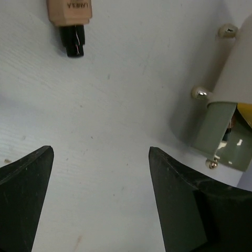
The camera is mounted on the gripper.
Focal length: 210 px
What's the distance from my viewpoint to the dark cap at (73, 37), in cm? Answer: 19.3
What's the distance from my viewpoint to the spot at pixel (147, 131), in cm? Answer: 35.0
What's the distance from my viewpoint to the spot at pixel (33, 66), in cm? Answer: 19.6
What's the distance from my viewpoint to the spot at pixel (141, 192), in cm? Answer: 39.4
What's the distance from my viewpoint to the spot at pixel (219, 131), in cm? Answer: 32.9
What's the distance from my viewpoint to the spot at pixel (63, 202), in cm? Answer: 27.3
